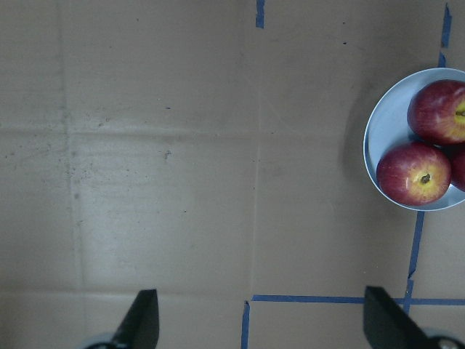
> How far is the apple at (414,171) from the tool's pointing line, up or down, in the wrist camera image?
1.6 inches up.
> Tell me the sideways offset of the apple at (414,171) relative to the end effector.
7.7 inches to the right.
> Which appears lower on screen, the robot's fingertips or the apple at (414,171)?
The robot's fingertips.
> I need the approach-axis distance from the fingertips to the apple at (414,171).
9.1 inches.
